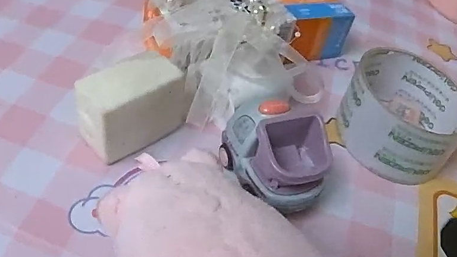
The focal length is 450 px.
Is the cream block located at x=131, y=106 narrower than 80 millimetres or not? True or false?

true

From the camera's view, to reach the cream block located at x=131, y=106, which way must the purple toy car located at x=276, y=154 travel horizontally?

left

